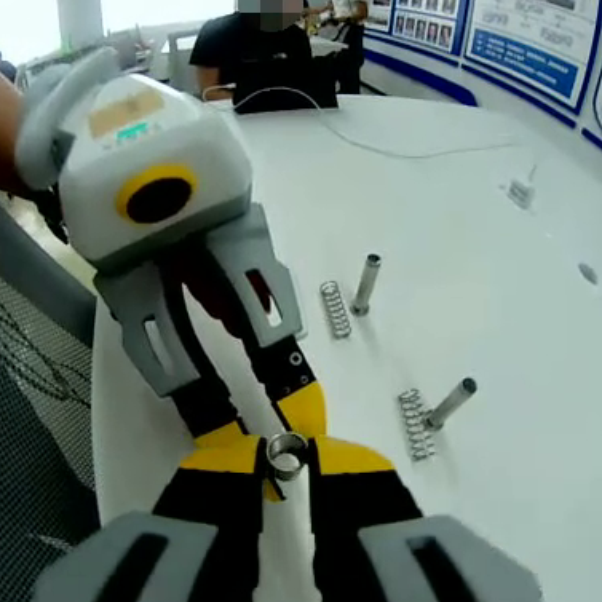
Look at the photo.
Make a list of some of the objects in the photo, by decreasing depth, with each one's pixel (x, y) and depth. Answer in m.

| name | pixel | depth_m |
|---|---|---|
| gray mesh chair | [182, 75] | 1.149 |
| black laptop | [283, 83] | 0.601 |
| silver metal rod | [360, 305] | 0.276 |
| metal spring | [337, 318] | 0.271 |
| metal spring | [414, 411] | 0.219 |
| silver metal rod | [435, 420] | 0.204 |

